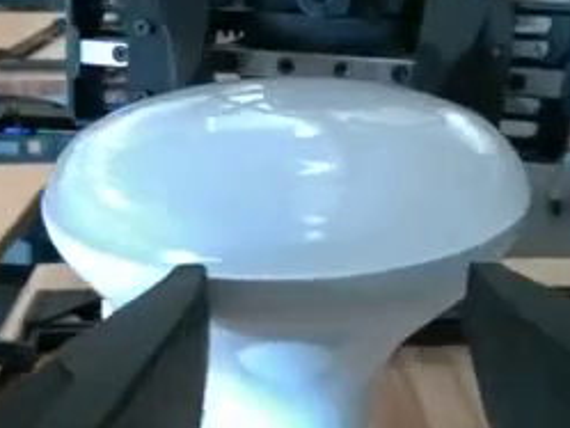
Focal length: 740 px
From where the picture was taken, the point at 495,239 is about 0.13 metres away.
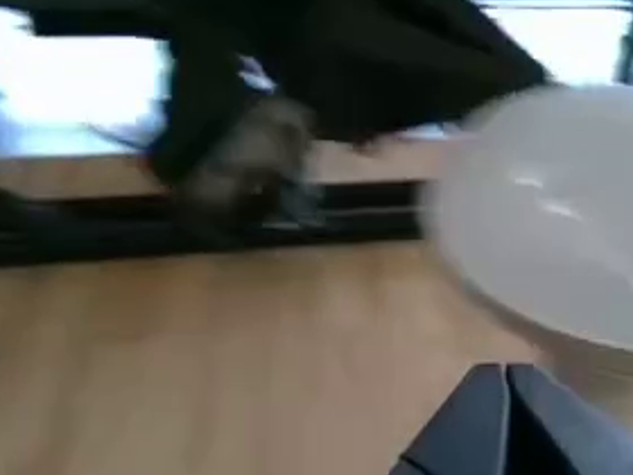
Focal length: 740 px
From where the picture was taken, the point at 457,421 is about 0.08 metres away.
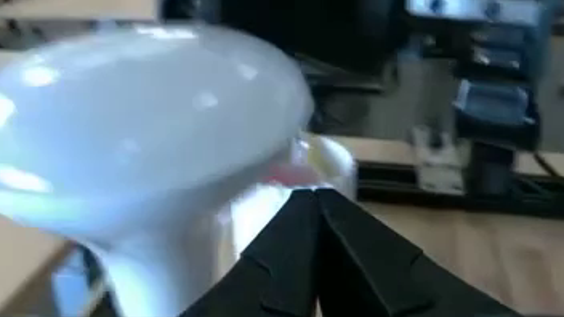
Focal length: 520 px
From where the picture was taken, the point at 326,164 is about 0.52 metres away.
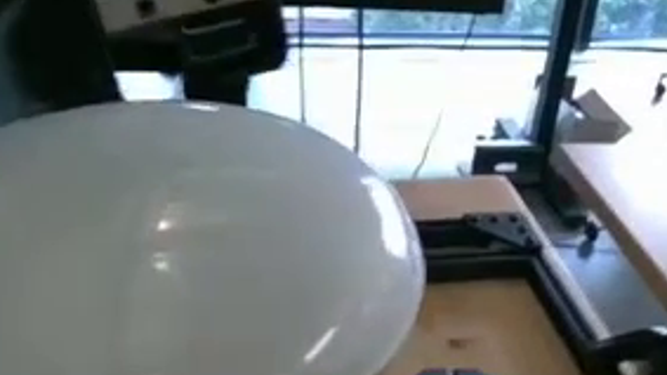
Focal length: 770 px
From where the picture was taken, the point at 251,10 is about 0.25 metres away.
